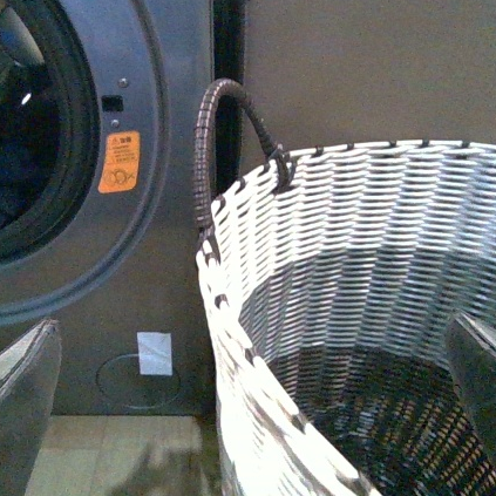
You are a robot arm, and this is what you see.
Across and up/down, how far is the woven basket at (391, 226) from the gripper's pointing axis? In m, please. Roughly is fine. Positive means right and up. (0.17, -0.16)
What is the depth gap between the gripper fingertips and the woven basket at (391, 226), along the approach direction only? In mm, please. 310
